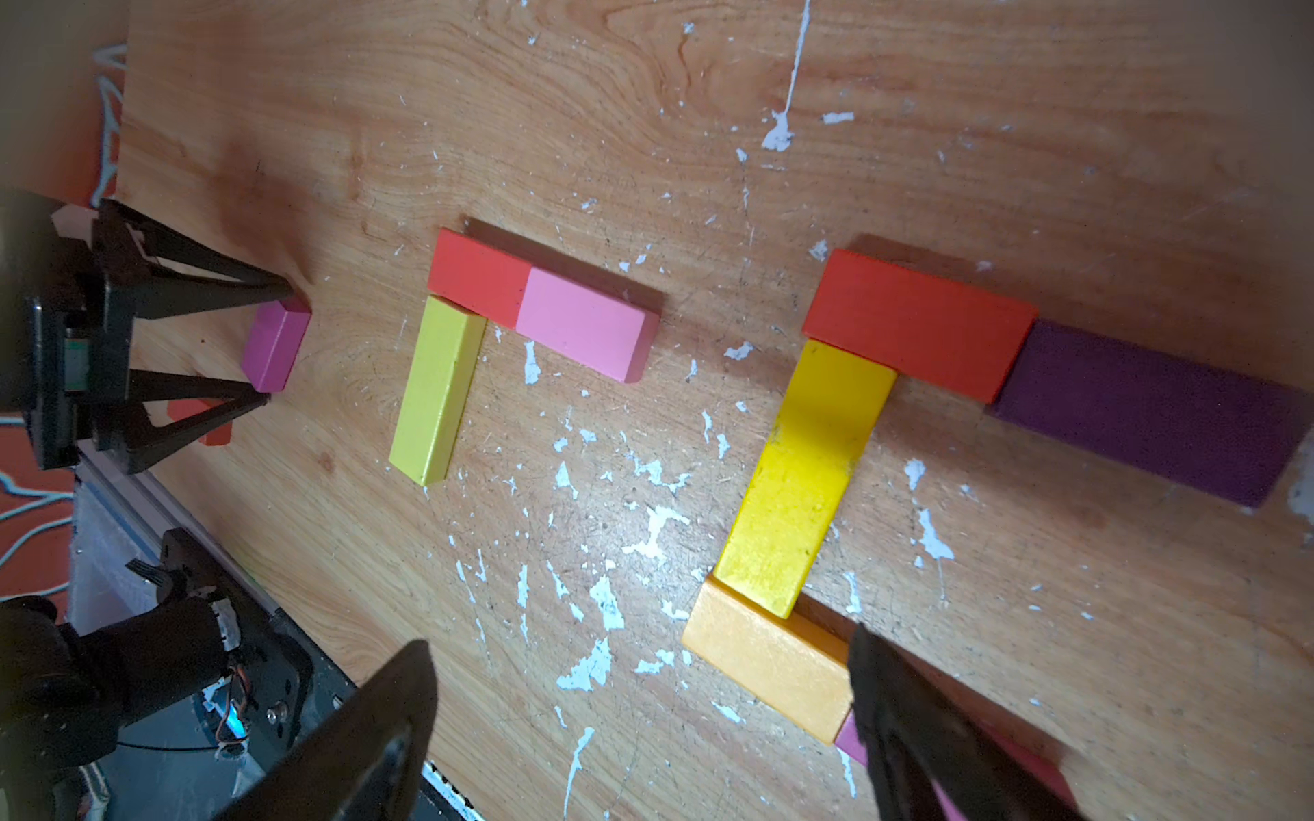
Q: Please estimate the real-world length of the brighter yellow bar, taking its longest visible dimension.
(1) 8.9 centimeters
(2) 4.3 centimeters
A: (1)
Q: What distance is there between the dark purple block at (x=1144, y=411) and the orange block at (x=763, y=667)?
(1) 5.6 centimeters
(2) 8.7 centimeters
(3) 13.4 centimeters
(4) 20.6 centimeters
A: (3)
Q: Tell me the distance from the camera to the brighter yellow bar.
(1) 7.3 centimeters
(2) 16.0 centimeters
A: (2)
Q: What is the true 3D distance from the orange-red block at (x=918, y=326) to the brighter yellow bar at (x=803, y=484)?
(1) 3.8 centimeters
(2) 5.9 centimeters
A: (2)
